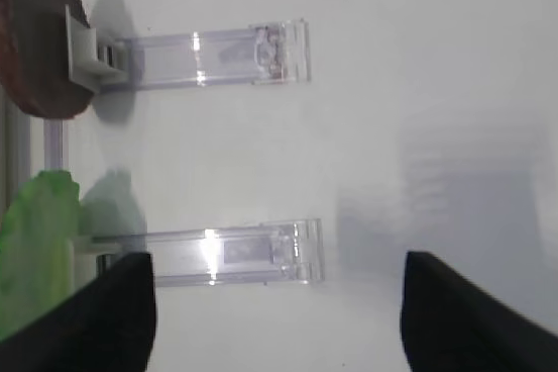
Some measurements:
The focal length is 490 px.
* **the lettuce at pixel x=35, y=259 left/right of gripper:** left
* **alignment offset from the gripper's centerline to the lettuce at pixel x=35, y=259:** left: 12.1 centimetres, then down: 5.9 centimetres
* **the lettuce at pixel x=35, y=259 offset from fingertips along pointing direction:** 11.3 centimetres
